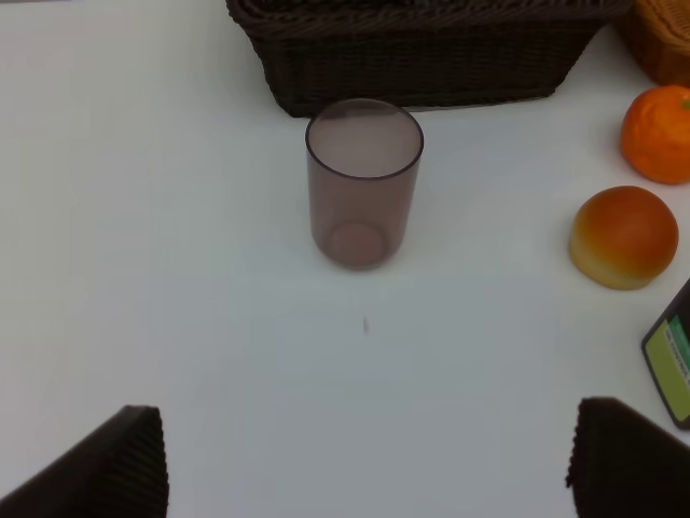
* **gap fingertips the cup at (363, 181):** 240 millimeters.
